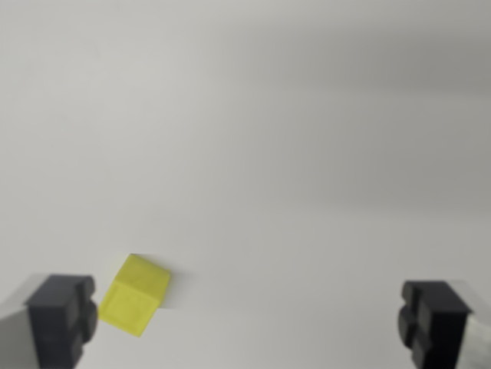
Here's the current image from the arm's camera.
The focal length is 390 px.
Tell me the distance between the white desk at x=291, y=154 and the yellow cube at x=134, y=296. Answer in cm. Answer in JSON. -> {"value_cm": 22.5}
Is the yellow cube's width under 2 cm? Answer in JSON. -> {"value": false}
